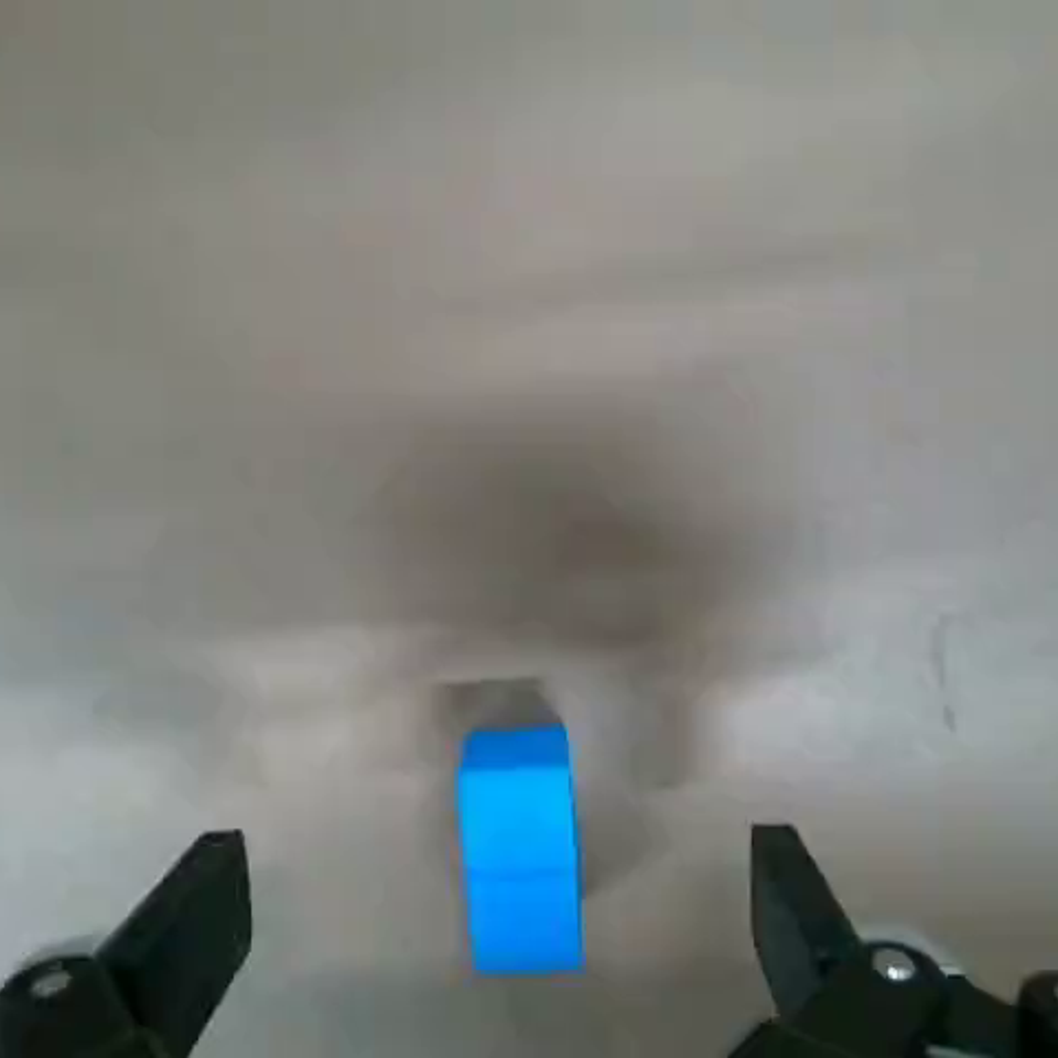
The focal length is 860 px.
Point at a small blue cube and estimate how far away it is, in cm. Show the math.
Position in the image: (514, 772)
Edge pixels: (510, 730), (530, 974)
Size in the image = √((530 - 510)² + (974 - 730)²) = 245 px
True size ≈ 4.1 cm
Depth = focal length × true size / size in the image = 860 × 4.1 / 245 = 14.4 cm
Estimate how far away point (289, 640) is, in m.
0.164
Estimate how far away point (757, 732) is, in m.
0.167
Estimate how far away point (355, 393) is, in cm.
15.6
